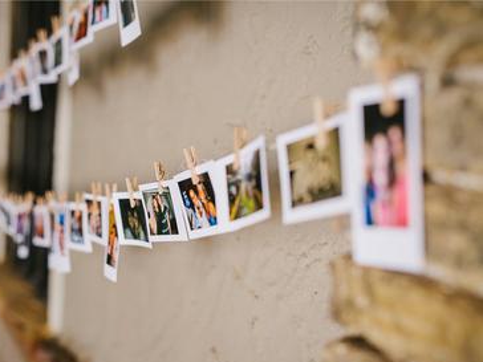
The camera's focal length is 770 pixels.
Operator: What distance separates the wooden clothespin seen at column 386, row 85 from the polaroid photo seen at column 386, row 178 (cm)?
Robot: 4.3 cm
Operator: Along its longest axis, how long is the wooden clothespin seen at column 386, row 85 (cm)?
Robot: 2.6 cm
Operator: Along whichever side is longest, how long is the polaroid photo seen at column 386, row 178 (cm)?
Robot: 8.6 cm
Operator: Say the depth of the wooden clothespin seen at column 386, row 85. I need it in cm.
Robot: 35.2 cm
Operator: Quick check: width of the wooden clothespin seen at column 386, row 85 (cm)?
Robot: 0.4 cm
